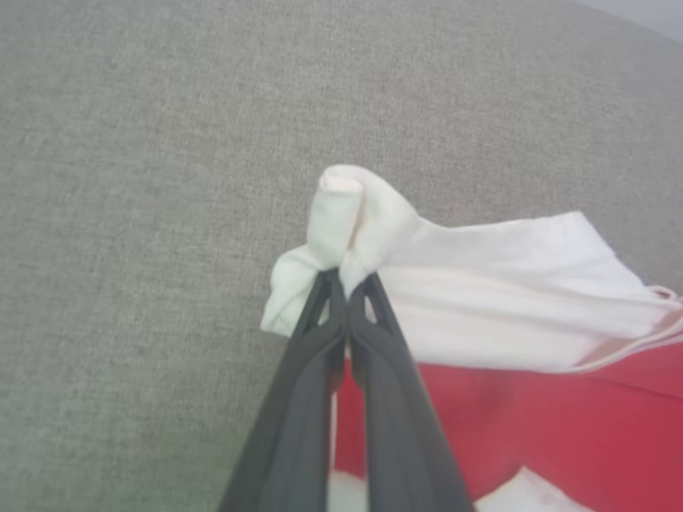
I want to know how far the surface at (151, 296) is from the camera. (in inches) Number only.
6.2
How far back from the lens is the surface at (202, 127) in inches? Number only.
7.4
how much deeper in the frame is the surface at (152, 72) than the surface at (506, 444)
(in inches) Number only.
1.5
